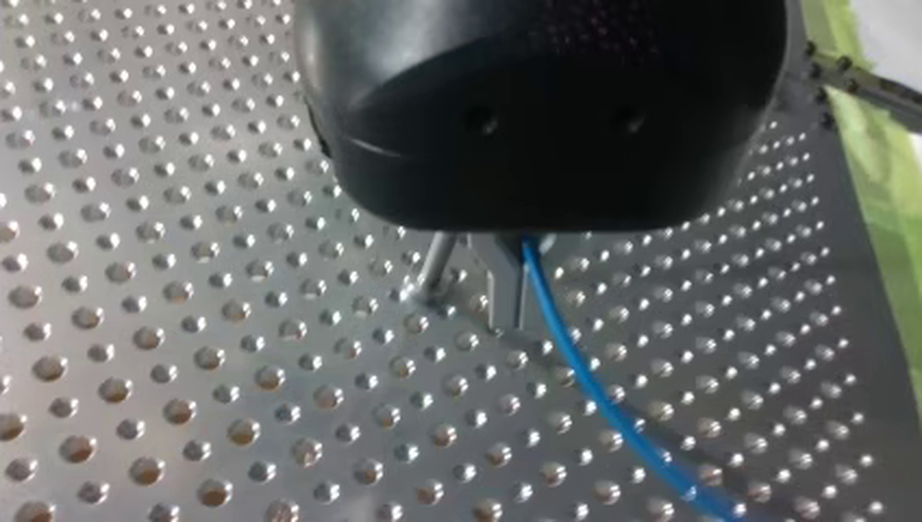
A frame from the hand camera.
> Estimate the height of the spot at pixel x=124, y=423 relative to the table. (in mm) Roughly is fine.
0
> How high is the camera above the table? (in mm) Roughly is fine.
204
